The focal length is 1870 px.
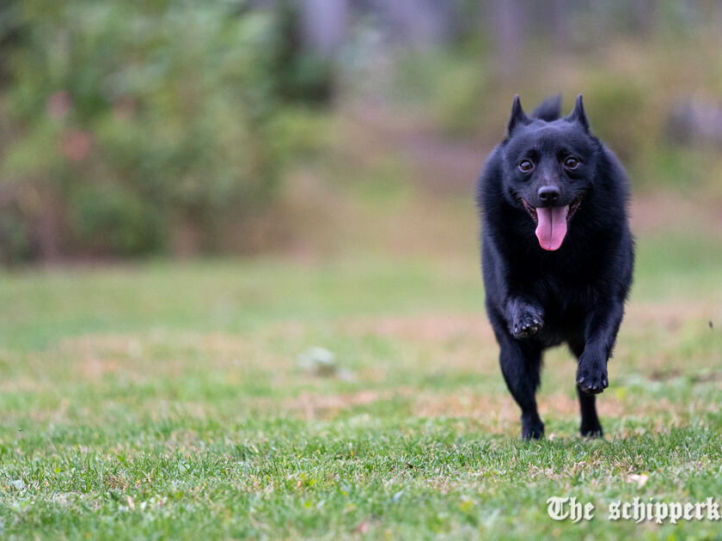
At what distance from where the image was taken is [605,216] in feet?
31.3

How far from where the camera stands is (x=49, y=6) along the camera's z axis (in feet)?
125

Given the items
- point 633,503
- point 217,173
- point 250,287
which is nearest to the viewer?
point 633,503

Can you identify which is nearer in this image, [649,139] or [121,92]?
[121,92]

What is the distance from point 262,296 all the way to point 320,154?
1917 cm

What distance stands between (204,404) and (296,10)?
41134 mm

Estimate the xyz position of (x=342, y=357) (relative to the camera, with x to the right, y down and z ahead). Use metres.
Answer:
(-0.20, 0.92, 19.77)

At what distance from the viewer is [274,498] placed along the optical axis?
316 inches

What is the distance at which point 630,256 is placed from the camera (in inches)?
404

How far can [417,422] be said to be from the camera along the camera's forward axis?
12143mm

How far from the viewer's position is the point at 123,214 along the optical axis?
37826 mm

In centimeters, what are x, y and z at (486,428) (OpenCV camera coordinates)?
(78, 98, 1157)

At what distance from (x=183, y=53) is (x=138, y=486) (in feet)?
103

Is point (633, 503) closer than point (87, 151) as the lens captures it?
Yes

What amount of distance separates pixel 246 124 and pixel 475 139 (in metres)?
24.3

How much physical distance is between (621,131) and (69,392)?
38.3m

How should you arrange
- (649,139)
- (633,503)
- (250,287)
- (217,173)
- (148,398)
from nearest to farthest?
(633,503) < (148,398) < (250,287) < (217,173) < (649,139)

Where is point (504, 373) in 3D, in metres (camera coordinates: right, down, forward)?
(0.80, 0.57, 10.35)

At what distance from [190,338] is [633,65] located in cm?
3328

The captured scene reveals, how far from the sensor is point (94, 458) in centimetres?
1024

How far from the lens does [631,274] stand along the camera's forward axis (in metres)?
10.3

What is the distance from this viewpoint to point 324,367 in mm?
17917

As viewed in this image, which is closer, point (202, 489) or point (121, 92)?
point (202, 489)
